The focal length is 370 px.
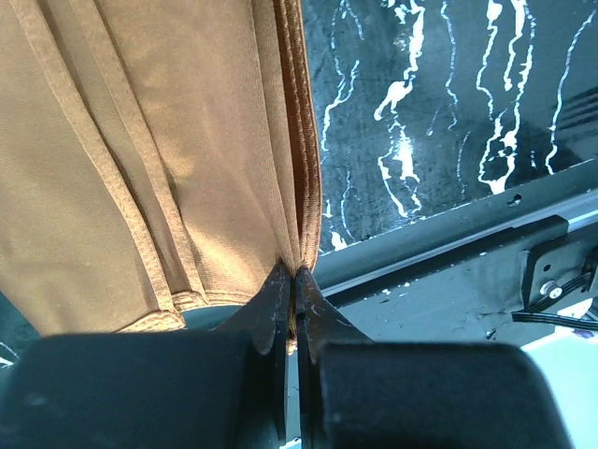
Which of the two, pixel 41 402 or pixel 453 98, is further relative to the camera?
pixel 453 98

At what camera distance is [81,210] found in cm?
14.8

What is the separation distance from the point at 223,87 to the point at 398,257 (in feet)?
0.521

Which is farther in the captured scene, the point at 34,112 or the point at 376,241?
the point at 376,241

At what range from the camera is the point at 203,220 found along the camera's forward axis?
153mm

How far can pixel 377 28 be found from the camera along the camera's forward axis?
0.523 ft

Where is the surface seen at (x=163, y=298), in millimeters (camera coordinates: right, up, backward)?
(-64, -33, -170)

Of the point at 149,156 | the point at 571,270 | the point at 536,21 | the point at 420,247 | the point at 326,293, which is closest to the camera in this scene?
the point at 326,293

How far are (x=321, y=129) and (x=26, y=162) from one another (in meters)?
0.122

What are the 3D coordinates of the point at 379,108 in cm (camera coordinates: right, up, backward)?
(3.9, 5.8, -17.8)

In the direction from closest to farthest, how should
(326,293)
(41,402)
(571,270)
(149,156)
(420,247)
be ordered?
(41,402)
(326,293)
(149,156)
(420,247)
(571,270)

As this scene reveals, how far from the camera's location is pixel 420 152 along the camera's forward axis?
7.72 inches

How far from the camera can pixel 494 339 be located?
0.293 m

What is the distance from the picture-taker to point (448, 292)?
254mm

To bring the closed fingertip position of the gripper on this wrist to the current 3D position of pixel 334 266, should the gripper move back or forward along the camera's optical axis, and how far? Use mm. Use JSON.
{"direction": "forward", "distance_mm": 73}

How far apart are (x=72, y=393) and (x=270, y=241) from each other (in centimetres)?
11.0

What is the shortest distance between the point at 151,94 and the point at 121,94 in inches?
0.40

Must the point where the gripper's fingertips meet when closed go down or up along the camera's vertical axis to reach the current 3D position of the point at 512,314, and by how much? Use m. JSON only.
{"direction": "down", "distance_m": 0.049}

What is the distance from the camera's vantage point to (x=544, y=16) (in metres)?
0.176

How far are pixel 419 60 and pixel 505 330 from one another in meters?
0.231

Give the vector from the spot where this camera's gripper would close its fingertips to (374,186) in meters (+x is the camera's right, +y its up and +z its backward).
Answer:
(0.042, 0.042, -0.050)

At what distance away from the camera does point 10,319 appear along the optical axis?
17.9 centimetres

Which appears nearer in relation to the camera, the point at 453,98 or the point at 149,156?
the point at 149,156

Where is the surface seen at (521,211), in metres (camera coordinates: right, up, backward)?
(0.160, 0.012, -0.260)

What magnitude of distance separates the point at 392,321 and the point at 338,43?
0.591ft

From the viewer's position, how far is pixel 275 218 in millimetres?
131

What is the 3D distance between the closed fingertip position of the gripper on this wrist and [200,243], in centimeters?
4.4
